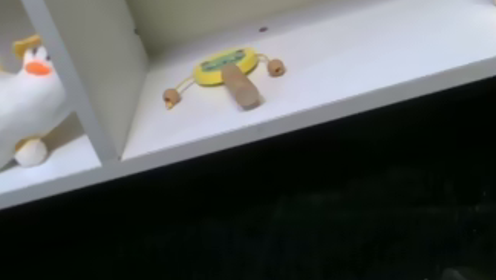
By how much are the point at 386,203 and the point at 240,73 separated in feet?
0.449

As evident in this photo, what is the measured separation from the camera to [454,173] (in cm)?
36.2

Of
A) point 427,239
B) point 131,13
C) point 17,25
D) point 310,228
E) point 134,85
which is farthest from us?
point 131,13

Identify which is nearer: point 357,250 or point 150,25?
point 357,250

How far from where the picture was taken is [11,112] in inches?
12.77

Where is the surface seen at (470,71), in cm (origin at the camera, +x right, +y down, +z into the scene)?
(13.1, -4.1, 30.4)

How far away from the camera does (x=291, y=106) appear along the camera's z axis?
31.9 centimetres

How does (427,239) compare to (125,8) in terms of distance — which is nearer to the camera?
(427,239)

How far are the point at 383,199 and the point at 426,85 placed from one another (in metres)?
0.093

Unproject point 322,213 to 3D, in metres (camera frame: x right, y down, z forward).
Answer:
(0.052, 0.052, 0.365)

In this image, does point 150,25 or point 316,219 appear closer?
point 316,219

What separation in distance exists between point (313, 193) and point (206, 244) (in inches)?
3.49

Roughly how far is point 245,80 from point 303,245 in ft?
0.389

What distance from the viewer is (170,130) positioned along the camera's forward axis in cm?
33.5

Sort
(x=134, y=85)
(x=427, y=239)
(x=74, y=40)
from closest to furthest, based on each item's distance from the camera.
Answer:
(x=74, y=40) < (x=427, y=239) < (x=134, y=85)

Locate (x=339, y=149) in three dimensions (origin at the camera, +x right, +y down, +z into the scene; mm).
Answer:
(74, 7, 423)

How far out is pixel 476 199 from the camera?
336mm

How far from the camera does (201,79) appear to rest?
1.252 ft

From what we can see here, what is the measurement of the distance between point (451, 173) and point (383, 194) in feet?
0.160

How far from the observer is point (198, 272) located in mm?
348

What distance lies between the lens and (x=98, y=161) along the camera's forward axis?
0.324 m

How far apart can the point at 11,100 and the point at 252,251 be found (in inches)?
7.60

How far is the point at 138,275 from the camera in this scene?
361 millimetres
